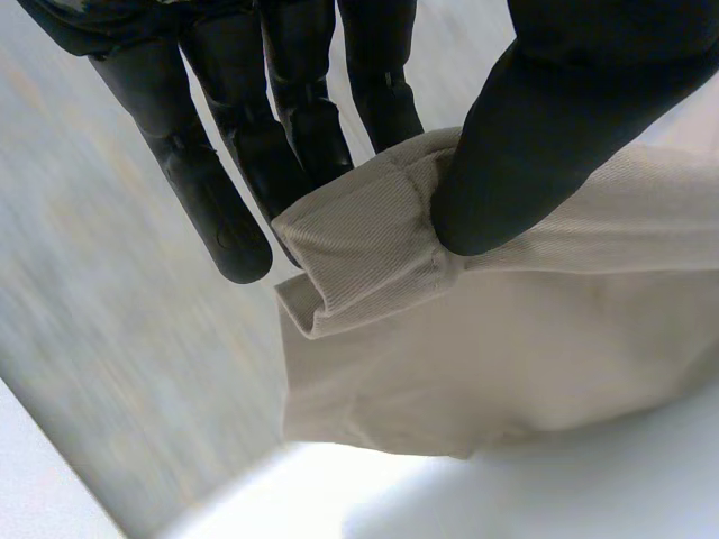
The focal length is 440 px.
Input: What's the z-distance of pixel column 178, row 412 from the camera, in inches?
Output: I'd estimate 23.0 in.
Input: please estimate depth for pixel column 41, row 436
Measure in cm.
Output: Around 55.1 cm.
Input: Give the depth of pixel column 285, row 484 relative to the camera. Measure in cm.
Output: The depth is 60.6 cm.
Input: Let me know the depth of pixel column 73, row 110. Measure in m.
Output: It's 0.568 m away.
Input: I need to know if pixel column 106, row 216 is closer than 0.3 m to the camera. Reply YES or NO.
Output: NO
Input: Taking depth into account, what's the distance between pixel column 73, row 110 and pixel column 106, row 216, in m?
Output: Best guess: 0.143 m.
